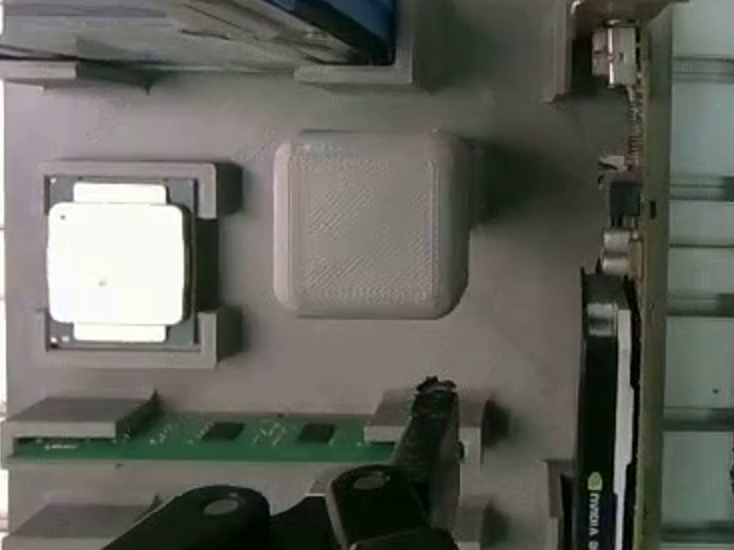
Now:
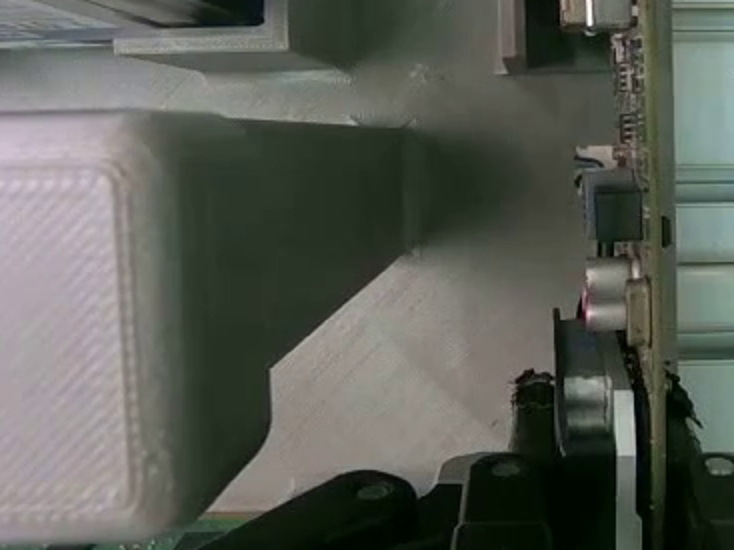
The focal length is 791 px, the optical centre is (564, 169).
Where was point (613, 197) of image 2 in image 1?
[621, 187]
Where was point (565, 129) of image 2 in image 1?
[589, 142]
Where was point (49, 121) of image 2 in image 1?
[404, 138]
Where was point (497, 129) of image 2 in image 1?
[542, 140]
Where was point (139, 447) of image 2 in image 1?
[436, 274]
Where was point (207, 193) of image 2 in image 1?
[459, 171]
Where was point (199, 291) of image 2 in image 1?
[457, 212]
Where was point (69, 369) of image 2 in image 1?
[411, 240]
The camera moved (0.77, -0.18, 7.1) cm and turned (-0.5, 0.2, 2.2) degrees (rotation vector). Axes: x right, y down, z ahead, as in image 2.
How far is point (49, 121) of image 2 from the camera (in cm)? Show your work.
Same point in image 1: (404, 138)
Lens distortion: too large to triangulate
Depth by eye ≈ 4.9 cm
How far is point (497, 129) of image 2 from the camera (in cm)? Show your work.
Same point in image 1: (542, 140)
Lens distortion: small
Without the rotation = (542, 140) rotated by (0.5, -0.2, -2.2) degrees = (538, 134)
Parallax in x = 538 − 497 = 41 px
Pixels from centre = 538 − 564 = -26 px
Depth = (focal length × move right − pixels from centre × move ahead) ÷ parallax = (791 × 0.77 − (-26) × 7.1) ÷ 41 = (609.07 − (-184.6)) ÷ 41 = 793.67 ÷ 41 = 19.4 cm
